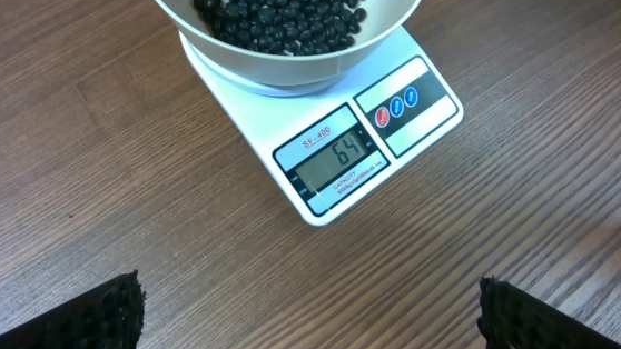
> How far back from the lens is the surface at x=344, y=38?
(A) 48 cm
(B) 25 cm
B
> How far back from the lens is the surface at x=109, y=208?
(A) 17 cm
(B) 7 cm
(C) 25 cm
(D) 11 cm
C
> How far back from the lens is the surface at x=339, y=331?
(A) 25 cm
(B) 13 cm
A
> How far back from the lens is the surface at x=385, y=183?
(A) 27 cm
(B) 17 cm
A
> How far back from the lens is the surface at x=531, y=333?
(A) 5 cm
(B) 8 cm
B
